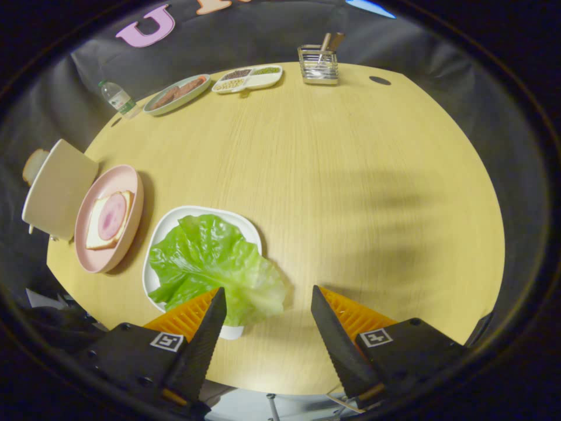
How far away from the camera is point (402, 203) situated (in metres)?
0.19

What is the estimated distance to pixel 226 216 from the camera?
7.67 inches

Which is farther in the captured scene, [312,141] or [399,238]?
[312,141]

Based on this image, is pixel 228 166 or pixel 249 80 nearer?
pixel 228 166

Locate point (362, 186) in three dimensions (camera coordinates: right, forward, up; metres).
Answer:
(0.094, 0.205, 0.032)

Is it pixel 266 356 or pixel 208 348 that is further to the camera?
pixel 266 356

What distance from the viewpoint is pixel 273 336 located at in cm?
14.5

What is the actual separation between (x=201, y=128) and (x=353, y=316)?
1.193 feet

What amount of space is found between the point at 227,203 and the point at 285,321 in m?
0.16

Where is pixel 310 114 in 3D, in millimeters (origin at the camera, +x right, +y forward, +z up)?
(49, 271, 177)

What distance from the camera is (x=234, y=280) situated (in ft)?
0.53

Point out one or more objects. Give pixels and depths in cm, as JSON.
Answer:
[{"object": "lettuce", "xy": [216, 266], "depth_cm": 16.9}]

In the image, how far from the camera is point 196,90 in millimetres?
334

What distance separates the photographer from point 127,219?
0.619 feet

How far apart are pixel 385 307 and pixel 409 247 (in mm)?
76

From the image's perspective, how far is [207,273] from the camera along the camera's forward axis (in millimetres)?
167

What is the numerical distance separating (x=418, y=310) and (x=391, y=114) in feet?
1.14

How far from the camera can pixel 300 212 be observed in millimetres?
200
